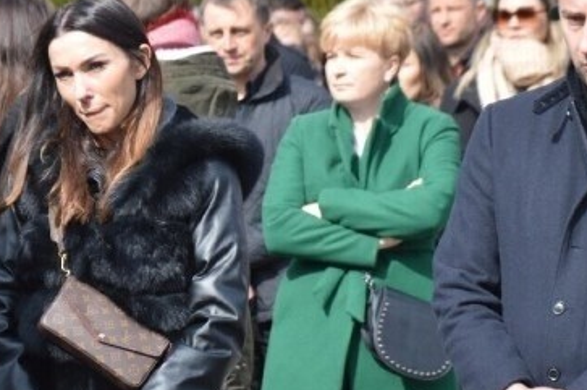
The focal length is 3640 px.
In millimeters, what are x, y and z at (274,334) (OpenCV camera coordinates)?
(-66, 474, 12389)

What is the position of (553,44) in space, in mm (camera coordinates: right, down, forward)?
(998, -577, 13972)

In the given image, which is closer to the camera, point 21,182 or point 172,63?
point 21,182

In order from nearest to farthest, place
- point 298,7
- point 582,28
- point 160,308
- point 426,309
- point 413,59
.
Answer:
1. point 582,28
2. point 160,308
3. point 426,309
4. point 413,59
5. point 298,7

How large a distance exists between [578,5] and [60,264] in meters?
2.06

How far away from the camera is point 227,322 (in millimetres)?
8493

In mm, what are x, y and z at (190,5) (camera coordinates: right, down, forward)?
(-396, -724, 13930)

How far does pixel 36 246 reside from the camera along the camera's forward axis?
8844 millimetres

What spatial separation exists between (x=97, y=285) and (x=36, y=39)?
0.76 metres

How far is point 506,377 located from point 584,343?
0.16 metres

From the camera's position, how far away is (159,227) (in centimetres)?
854

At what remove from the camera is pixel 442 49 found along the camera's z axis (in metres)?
16.8

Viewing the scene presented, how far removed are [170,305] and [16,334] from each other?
1.45 feet

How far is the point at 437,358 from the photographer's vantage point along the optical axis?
11.9 m

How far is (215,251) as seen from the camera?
8564mm

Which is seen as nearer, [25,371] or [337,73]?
[25,371]

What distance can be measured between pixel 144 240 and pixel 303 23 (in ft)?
40.9

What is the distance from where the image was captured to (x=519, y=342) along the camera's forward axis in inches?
282

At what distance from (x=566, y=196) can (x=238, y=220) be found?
5.72 feet

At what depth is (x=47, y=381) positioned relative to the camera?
8.67m

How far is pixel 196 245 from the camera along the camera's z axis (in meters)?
8.59

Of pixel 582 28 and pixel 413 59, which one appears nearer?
pixel 582 28

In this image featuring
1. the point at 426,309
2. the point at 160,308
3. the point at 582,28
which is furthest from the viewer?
the point at 426,309
